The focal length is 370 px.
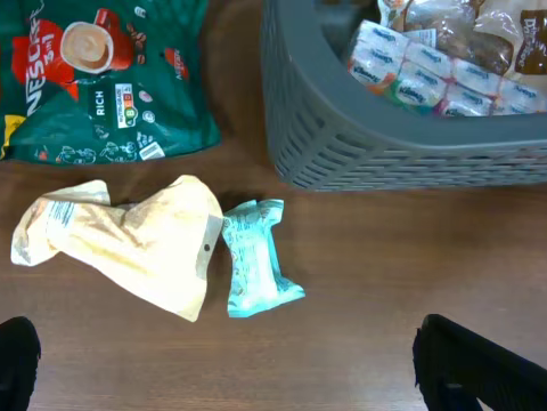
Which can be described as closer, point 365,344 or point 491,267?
point 365,344

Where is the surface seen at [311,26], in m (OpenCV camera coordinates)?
(0.016, -0.077, 0.161)

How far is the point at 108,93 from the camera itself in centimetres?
35.1

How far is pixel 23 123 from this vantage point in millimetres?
344

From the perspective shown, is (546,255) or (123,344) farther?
(546,255)

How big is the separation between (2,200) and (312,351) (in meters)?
0.382

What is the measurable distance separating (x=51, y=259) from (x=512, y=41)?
1.894 feet

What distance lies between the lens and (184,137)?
39.2 centimetres

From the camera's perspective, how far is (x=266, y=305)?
38.3 cm

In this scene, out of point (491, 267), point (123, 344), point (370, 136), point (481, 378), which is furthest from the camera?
point (491, 267)

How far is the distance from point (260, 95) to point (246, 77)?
0.098 ft

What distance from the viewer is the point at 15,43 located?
1.285 ft

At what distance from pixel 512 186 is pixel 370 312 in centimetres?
25.4

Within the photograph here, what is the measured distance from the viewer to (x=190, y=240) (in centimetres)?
38.1

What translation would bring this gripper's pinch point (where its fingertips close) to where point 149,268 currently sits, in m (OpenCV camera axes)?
(-0.119, 0.032, 0.279)

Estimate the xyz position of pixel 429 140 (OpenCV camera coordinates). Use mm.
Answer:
(63, -26, 157)

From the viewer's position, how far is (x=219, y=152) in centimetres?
44.0

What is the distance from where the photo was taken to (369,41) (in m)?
0.388

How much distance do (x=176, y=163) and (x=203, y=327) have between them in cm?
18.7

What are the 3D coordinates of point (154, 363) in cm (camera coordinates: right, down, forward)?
(-12.6, 16.7, 37.9)

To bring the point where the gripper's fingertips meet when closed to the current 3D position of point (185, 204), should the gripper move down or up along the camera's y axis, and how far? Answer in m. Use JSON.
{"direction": "up", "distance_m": 0.034}

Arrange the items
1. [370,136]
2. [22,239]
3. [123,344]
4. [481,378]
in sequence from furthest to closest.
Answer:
[123,344] > [22,239] > [370,136] > [481,378]

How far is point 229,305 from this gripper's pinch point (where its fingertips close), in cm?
29.9

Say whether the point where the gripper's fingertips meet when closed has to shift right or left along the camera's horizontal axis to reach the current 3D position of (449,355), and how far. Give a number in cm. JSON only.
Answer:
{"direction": "right", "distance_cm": 4.8}

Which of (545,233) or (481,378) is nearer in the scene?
(481,378)

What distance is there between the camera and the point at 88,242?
366mm

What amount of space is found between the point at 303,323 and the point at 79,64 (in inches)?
14.11
